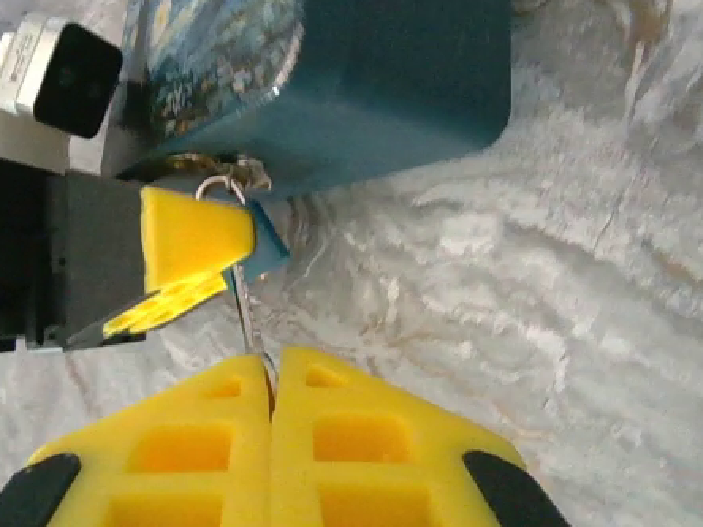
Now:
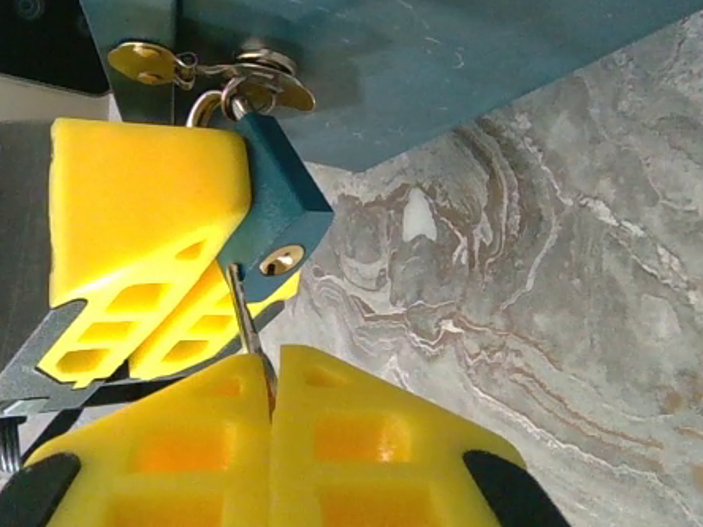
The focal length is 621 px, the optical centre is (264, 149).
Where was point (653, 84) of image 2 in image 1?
[381, 178]
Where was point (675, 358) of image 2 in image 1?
[369, 308]
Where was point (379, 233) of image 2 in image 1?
hidden
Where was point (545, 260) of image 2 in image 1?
[316, 261]
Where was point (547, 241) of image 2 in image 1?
[319, 251]
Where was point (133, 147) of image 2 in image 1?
moved
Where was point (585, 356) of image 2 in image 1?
[329, 311]
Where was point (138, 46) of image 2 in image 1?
moved
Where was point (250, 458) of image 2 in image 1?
on the gripper
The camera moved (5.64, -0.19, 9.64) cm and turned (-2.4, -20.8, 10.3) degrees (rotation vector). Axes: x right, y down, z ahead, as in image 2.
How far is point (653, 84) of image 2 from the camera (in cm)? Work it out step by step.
In image 1: (381, 178)
Lens distortion: small
Without the rotation = (381, 178) rotated by (2.4, 20.8, -10.3) degrees = (644, 107)
Parallax in y = 107 - 84 = 23 px
Pixels from centre = 107 - 149 = -42 px
Depth = (focal length × move down - pixels from centre × move ahead) / parallax = (621 × (-0.19) - (-42) × 9.64) / 23 = (-117.99 - (-404.88)) / 23 = 286.89 / 23 = 12.5 cm
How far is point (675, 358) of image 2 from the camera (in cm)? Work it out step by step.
In image 1: (369, 308)
Lens distortion: small
Without the rotation = (369, 308) rotated by (2.4, 20.8, -10.3) degrees = (655, 256)
Parallax in y = 256 - 358 = -102 px
Pixels from centre = 256 - 149 = 107 px
Depth = (focal length × move down - pixels from centre × move ahead) / parallax = (621 × (-0.19) - 107 × 9.64) / (-102) = (-117.99 - 1031.48) / (-102) = -1149.47 / (-102) = 11.3 cm
